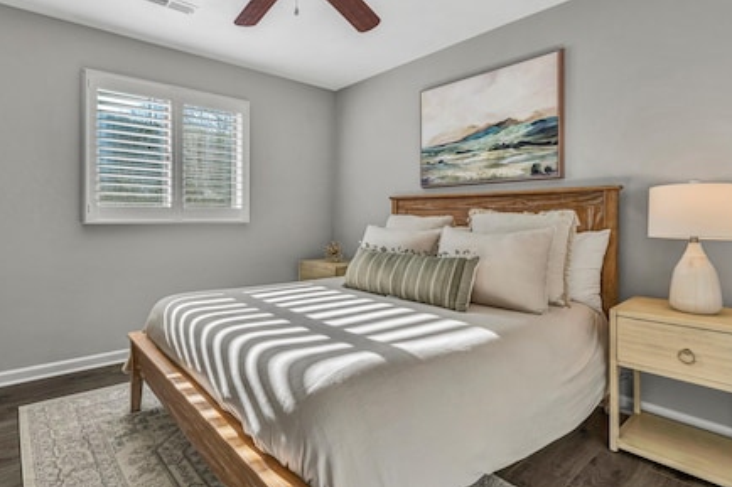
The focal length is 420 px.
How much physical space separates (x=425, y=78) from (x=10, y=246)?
11.5 feet

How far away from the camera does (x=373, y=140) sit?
425cm

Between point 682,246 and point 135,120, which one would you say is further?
point 135,120

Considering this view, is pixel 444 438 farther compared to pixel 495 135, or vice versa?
pixel 495 135

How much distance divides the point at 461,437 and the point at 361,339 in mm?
477

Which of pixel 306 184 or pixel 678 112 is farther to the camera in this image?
pixel 306 184

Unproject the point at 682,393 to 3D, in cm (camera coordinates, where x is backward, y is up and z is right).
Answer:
(-260, -82, 172)

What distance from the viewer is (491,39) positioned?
10.7ft

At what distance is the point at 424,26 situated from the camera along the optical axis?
3.15 metres

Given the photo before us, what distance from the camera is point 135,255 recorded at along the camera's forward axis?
10.5 ft

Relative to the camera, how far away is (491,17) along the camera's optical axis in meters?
3.07

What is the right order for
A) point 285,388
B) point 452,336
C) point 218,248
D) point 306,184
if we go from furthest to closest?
point 306,184
point 218,248
point 452,336
point 285,388

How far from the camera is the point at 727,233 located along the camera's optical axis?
81.1 inches

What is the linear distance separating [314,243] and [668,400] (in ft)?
10.1

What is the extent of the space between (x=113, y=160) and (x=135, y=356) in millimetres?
1593

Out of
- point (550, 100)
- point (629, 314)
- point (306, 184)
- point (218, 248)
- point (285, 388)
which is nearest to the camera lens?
point (285, 388)

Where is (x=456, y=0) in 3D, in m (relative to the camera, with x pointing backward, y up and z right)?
(-2.80, 1.63, 0.58)

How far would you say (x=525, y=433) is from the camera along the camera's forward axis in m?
1.77

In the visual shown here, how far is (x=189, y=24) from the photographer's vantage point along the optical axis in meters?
2.91

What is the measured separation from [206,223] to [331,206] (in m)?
1.51

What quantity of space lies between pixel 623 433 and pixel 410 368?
161 cm

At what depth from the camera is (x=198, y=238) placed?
358 centimetres

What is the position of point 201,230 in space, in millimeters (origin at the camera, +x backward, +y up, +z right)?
(-3602, 128, -1506)
